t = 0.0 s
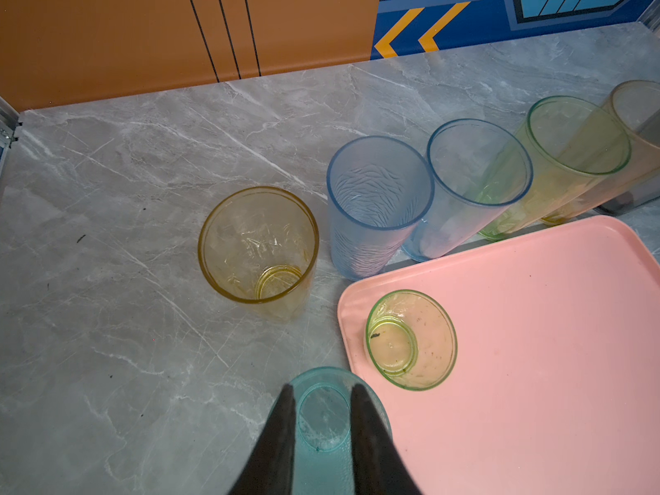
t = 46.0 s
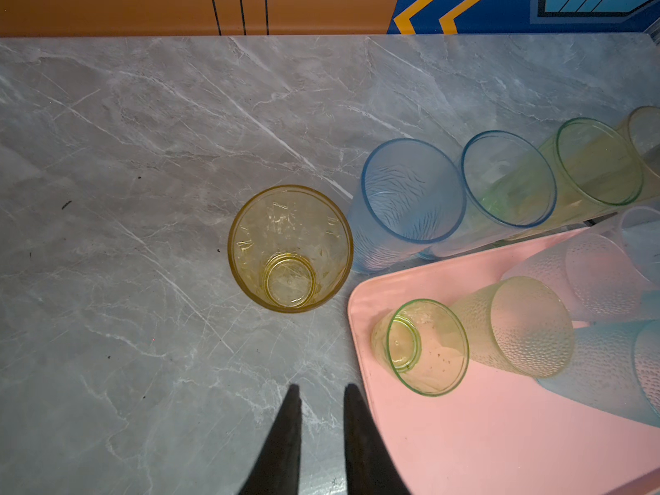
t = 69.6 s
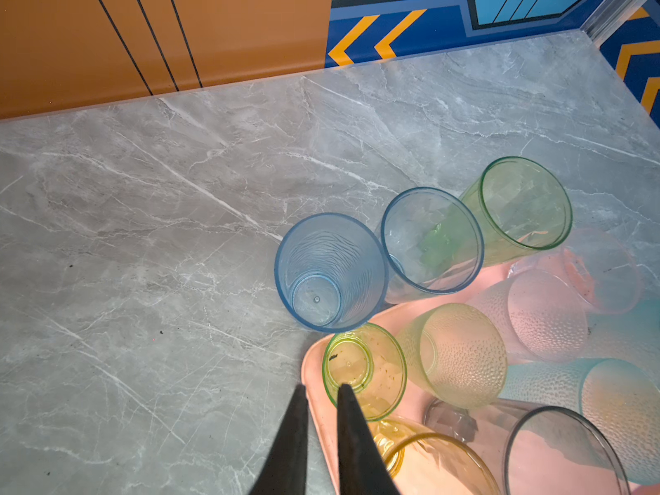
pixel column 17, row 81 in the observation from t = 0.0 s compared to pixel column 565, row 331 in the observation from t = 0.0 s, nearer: pixel column 565, row 331 in the observation from t = 0.0 s
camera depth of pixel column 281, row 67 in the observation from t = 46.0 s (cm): 39.7
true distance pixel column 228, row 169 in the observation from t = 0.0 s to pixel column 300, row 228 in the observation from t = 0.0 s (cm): 21.5
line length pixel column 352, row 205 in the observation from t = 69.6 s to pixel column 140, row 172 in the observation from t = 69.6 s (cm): 27.6
